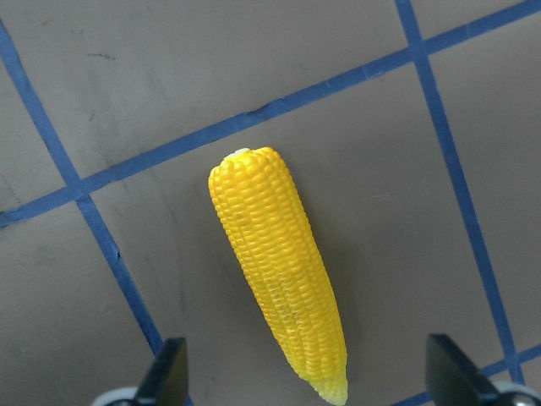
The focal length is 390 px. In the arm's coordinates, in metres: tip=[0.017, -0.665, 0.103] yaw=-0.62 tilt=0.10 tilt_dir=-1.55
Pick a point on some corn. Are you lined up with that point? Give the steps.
Corn: at (275, 271)
Going straight down, the gripper lands at: (287, 281)
Error right in the picture ≈ -0.006 m
Error up in the picture ≈ 0.005 m
Picture right, in the arm's axes = (cos(yaw), sin(yaw)) = (cos(-0.62), sin(-0.62)) = (0.814, -0.581)
Picture up, in the arm's axes = (-sin(yaw), cos(yaw)) = (0.581, 0.814)
Move = error right × picture right + error up × picture up = -0.006 × (0.814, -0.581) + 0.005 × (0.581, 0.814) = (-0.002, 0.008) m
Goal = tip + move = (0.017, -0.665) + (-0.002, 0.008) = (0.015, -0.657) m
Distance to move = √((-0.002)² + 0.008²) = 0.008 m
Lined up (within 0.02 m)? 0.008 < 0.02, so yes
